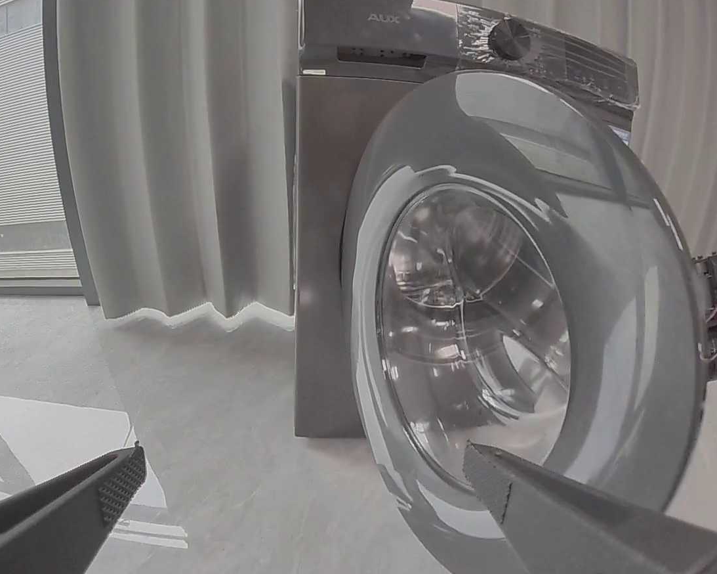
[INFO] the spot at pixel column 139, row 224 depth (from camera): 905 millimetres
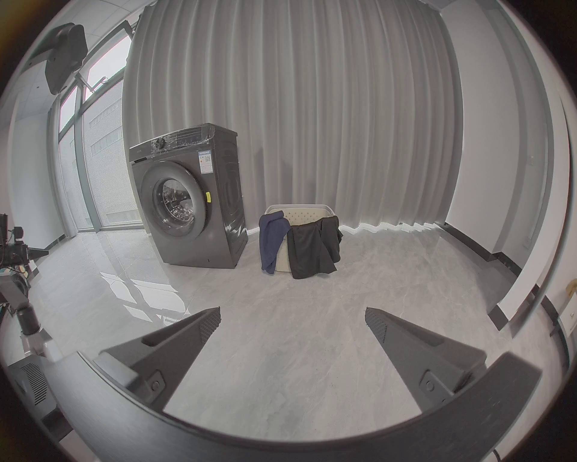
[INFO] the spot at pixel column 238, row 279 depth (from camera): 875 millimetres
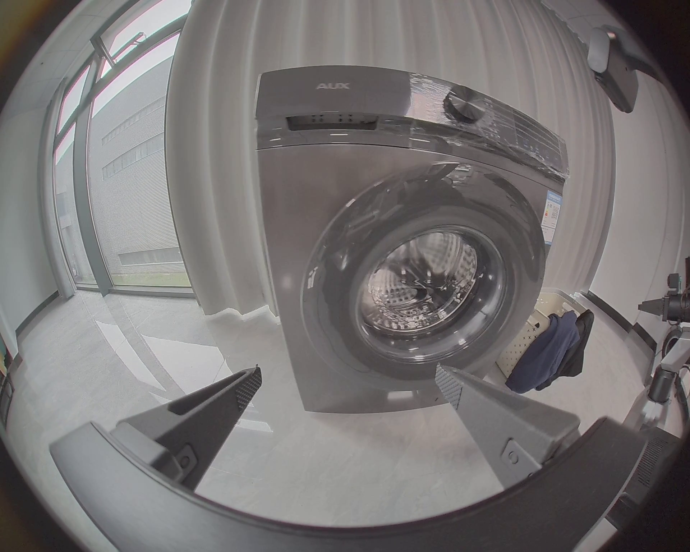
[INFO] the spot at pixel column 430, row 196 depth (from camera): 244 millimetres
